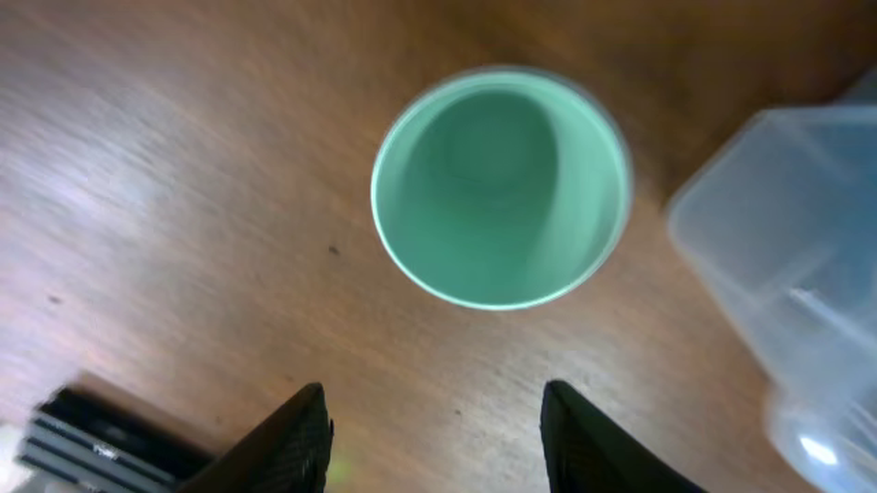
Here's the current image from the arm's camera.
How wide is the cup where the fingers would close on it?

To grasp the cup, the gripper must open about 7.7 cm.

